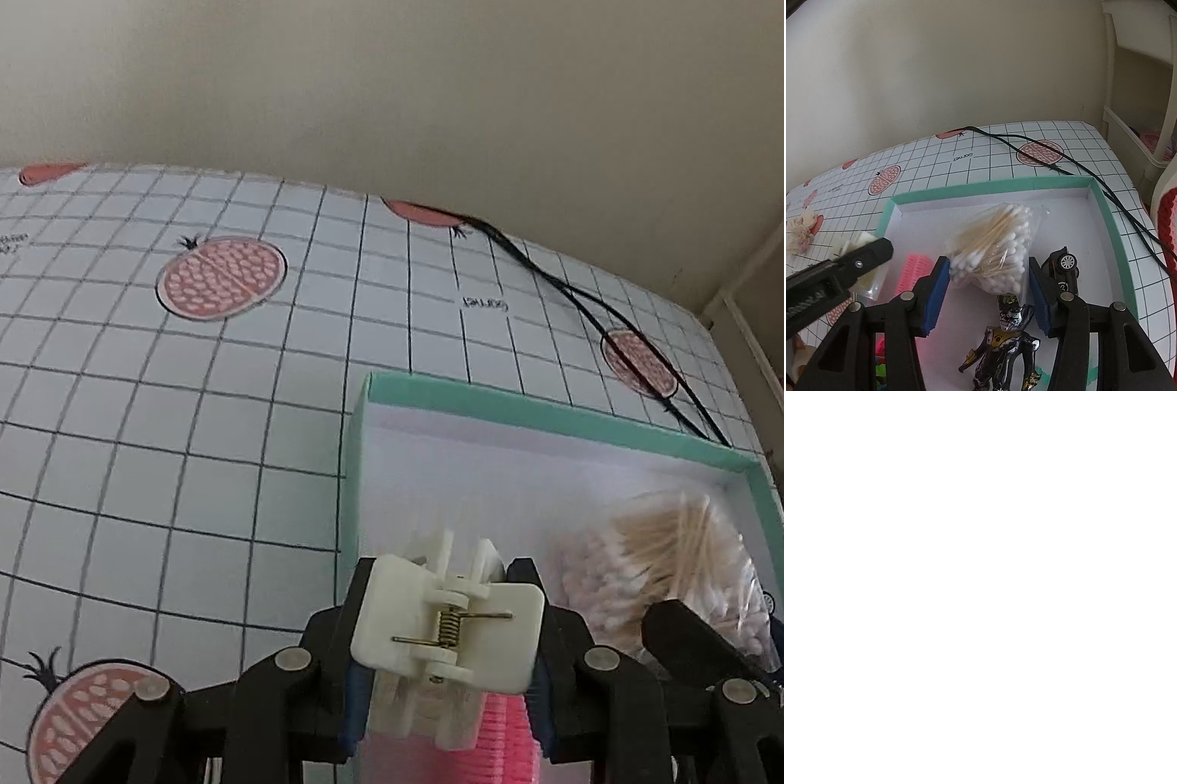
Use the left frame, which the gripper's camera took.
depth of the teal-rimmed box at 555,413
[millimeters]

About 183 millimeters

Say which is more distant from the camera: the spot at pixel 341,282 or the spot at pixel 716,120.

The spot at pixel 716,120

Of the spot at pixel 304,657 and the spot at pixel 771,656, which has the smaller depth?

The spot at pixel 304,657

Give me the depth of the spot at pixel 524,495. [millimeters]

About 180 millimeters

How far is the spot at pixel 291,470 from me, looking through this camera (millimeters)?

About 166 millimeters

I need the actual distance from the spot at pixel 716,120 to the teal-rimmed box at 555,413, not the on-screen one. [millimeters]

About 351 millimeters

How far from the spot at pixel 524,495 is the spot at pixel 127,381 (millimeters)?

About 170 millimeters

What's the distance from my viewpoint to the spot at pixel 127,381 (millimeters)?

About 171 millimeters

